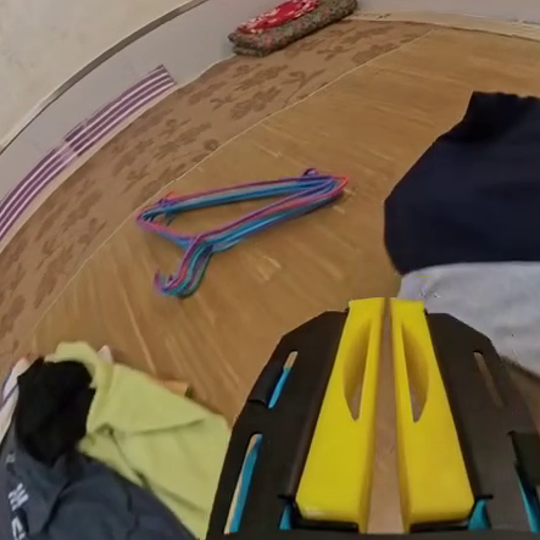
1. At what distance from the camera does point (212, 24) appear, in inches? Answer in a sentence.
Relative to the camera, point (212, 24) sits at a depth of 59.2 inches.
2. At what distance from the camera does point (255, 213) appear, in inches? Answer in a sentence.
Relative to the camera, point (255, 213) sits at a depth of 22.8 inches.
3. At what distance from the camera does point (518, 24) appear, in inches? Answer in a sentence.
Relative to the camera, point (518, 24) sits at a depth of 31.6 inches.
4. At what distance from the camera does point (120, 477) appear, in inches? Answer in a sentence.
Relative to the camera, point (120, 477) sits at a depth of 15.1 inches.
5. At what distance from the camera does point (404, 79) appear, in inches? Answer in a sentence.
Relative to the camera, point (404, 79) sits at a depth of 30.6 inches.
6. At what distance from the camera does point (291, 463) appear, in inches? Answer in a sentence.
Relative to the camera, point (291, 463) sits at a depth of 2.7 inches.
